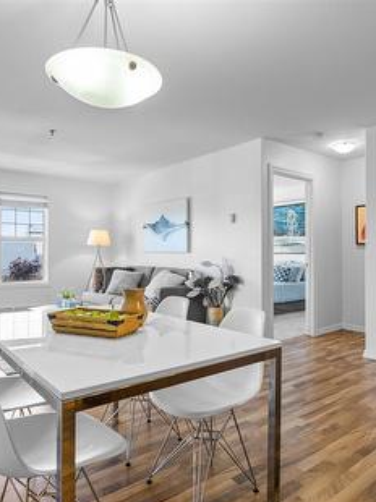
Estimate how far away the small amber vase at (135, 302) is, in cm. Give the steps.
Opposite edges: (140, 287), (140, 319)
Real size ~ 15.3 cm
Size in the image = 319 - 287 = 32 px
Focal length ~ 390 px
Depth = focal length * real size / size in the image = 390 * 15.3 / 32 = 186.5 cm
